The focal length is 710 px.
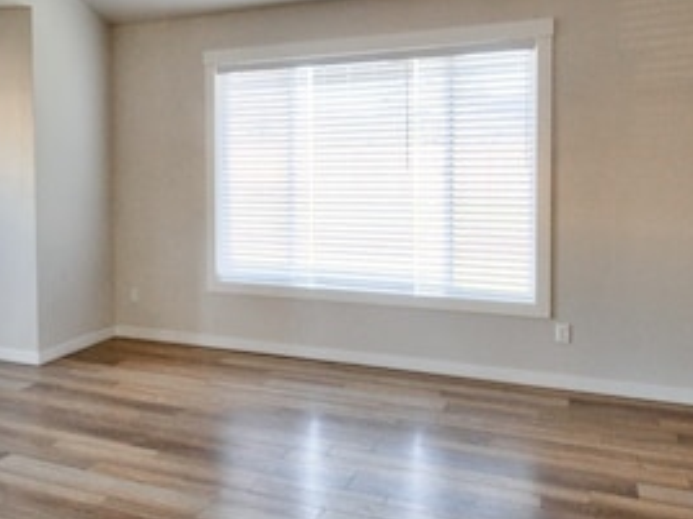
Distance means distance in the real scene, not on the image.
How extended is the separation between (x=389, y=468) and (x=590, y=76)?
107 inches

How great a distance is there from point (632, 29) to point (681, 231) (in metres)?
1.23

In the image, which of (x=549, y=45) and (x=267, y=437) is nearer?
(x=267, y=437)

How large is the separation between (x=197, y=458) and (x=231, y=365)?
164 centimetres

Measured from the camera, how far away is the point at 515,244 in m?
4.98

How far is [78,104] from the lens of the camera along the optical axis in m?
5.26

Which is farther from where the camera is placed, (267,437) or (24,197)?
(24,197)

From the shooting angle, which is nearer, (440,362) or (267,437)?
(267,437)

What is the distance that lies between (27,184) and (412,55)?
290cm

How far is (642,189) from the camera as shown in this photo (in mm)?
4717

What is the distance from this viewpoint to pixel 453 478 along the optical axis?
3579mm

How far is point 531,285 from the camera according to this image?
4.97 m

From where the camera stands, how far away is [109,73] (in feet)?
18.4

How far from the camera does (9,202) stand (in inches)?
194

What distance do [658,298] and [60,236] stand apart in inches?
158

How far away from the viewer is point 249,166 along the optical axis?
547 cm

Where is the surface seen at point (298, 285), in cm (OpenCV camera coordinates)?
(-40, 18, 548)

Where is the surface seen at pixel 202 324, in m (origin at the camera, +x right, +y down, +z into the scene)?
(-1.18, 0.51, 5.73)

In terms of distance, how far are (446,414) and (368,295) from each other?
1149 mm

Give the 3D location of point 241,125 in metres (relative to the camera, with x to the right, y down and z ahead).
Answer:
(-0.83, -1.06, 5.44)

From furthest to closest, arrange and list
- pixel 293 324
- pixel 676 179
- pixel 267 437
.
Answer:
pixel 293 324
pixel 676 179
pixel 267 437

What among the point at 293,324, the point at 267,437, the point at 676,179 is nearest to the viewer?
the point at 267,437

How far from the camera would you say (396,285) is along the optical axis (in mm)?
5251
